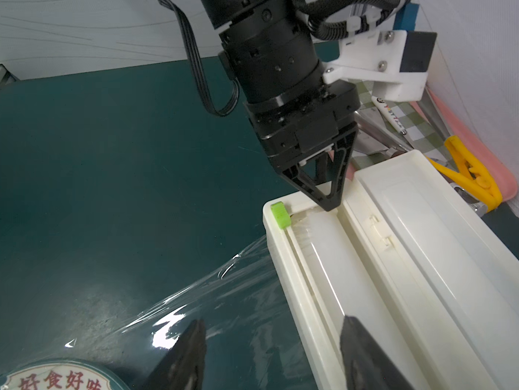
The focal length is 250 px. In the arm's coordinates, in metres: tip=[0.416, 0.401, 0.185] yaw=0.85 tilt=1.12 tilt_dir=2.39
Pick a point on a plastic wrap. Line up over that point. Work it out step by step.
Plastic wrap: at (258, 383)
Spot straight below the gripper: (256, 376)
Error right in the image ≈ 0.002 m
Error up in the image ≈ -0.005 m
Image right, in the arm's axes = (cos(yaw), sin(yaw)) = (cos(0.85), sin(0.85)) = (0.660, 0.751)
Image up, in the arm's axes = (-sin(yaw), cos(yaw)) = (-0.751, 0.660)
Move = error right * image right + error up * image up = 0.002 * (0.660, 0.751) + (-0.005) * (-0.751, 0.660) = (0.005, -0.002) m
Target = tip + move = (0.416, 0.401) + (0.005, -0.002) = (0.421, 0.399) m
Length of the move = sqrt(0.005^2 + (-0.002)^2) = 0.005 m
Lined up already (within 0.02 m)? 0.005 < 0.02, so yes
